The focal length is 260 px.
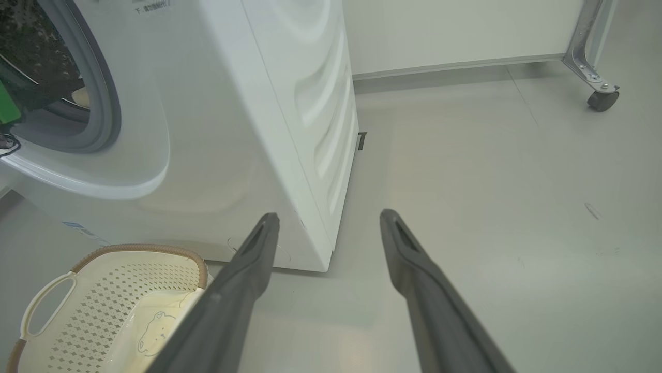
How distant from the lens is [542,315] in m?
0.35

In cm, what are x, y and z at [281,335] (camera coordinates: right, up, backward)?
(-8.0, -24.4, -41.6)

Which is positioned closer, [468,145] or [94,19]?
[94,19]

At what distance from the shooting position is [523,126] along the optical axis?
595 mm

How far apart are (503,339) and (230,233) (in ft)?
1.39

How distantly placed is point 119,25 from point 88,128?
0.17m

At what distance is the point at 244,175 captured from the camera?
10.84 inches

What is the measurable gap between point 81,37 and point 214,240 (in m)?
0.31

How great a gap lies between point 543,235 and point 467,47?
0.51 m

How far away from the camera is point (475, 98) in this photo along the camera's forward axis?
0.69 m

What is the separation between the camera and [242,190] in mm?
298

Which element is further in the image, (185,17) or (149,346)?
(149,346)

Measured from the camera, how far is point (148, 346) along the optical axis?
1.293 ft

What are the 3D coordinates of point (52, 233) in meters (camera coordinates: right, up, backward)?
(-0.807, -0.137, -0.707)

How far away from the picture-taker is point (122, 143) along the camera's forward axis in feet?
1.01

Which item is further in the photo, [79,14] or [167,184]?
[167,184]

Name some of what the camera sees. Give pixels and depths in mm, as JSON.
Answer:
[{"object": "washing machine", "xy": [232, 130], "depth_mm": 229}]

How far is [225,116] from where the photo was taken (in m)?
0.22
